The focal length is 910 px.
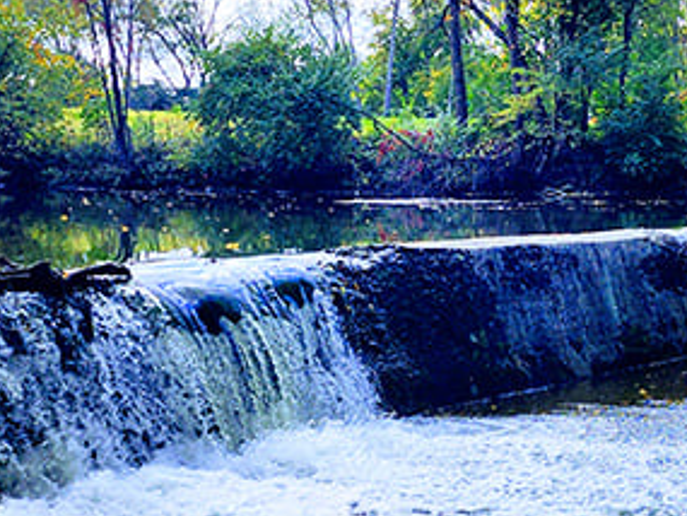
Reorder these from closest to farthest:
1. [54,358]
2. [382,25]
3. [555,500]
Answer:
[555,500] < [54,358] < [382,25]

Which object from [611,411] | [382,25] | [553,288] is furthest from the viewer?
[382,25]

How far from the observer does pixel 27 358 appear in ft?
18.5

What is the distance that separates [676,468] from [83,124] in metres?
26.3

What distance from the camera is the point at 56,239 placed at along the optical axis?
43.7 feet

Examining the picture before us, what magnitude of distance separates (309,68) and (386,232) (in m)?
10.5

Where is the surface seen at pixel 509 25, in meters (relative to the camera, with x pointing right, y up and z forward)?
(4.45, 5.99, 24.67)

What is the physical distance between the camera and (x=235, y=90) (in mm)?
23700

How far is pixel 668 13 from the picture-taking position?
139 ft

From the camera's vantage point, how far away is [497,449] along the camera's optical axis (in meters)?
5.80

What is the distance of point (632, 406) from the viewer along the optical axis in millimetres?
6882

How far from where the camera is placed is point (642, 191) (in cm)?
2201

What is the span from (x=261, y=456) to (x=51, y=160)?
21838 millimetres

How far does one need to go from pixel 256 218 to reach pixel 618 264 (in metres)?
9.94

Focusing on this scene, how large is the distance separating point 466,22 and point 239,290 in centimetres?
3230

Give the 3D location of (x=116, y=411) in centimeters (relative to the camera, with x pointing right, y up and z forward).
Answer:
(-138, -97, 578)

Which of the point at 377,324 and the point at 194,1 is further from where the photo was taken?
the point at 194,1

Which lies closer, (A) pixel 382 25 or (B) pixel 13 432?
(B) pixel 13 432

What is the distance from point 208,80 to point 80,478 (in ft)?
64.6

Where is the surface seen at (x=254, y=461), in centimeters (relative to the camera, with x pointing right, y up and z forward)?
(-56, -131, 581)

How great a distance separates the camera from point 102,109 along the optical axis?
29040 mm

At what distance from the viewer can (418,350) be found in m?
7.44
